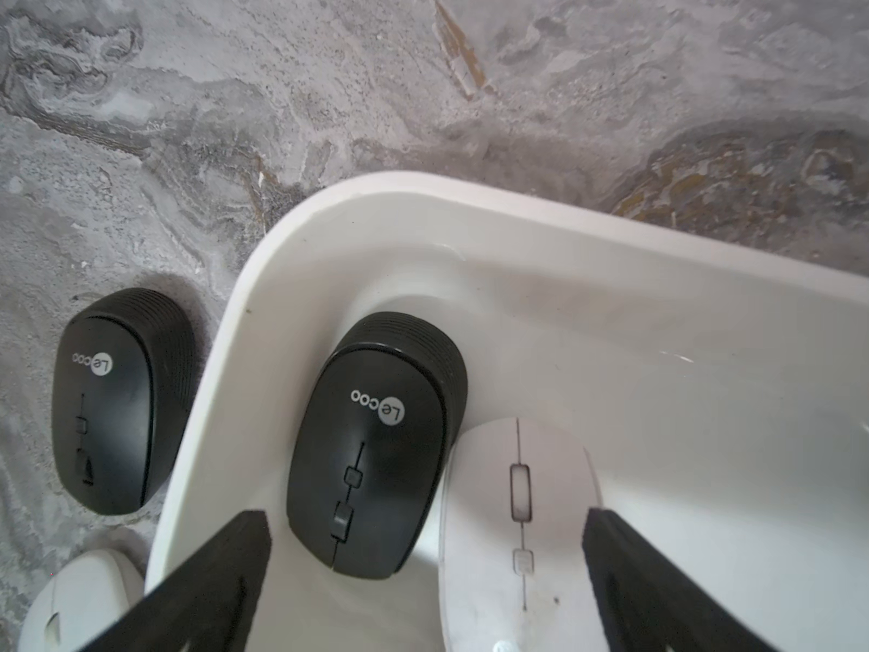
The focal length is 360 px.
Q1. Which lies nearer to the arm's fingertips, the white storage box at (760,386) or the black mouse at (379,428)?
A1. closer: the black mouse

